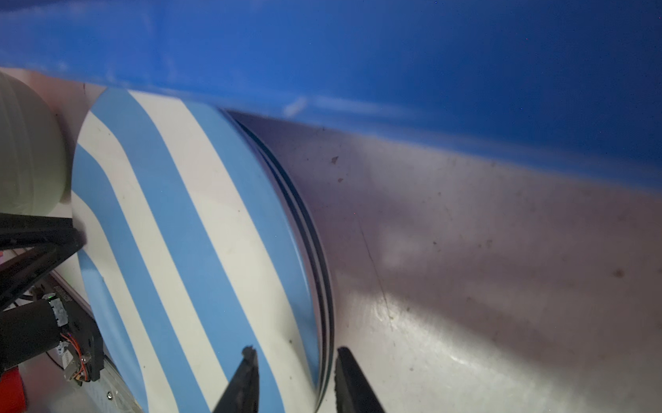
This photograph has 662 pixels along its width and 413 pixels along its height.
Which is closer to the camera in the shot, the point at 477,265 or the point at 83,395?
the point at 477,265

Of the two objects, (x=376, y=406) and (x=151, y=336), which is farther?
(x=151, y=336)

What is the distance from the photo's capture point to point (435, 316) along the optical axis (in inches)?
4.70

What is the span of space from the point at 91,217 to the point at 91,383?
293 mm

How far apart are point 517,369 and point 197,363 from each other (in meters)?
0.147

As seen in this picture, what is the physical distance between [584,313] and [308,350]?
93 mm

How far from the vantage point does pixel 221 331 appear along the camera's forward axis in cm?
12.1

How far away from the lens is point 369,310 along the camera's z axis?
13.2 centimetres

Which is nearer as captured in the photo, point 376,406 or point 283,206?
point 376,406

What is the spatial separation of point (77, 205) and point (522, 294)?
0.837 ft

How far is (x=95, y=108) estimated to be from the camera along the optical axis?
0.430ft

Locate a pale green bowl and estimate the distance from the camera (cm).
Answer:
(3,147), 19.1 cm

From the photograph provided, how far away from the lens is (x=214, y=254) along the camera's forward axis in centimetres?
11.4

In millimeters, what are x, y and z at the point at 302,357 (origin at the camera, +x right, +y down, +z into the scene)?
(-11, 53, 99)

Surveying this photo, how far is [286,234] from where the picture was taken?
0.309 feet

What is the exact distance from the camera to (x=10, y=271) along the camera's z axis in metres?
0.150

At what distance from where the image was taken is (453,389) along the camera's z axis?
4.72 inches

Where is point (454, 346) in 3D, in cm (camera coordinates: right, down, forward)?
(5.1, 5.5, 11.7)
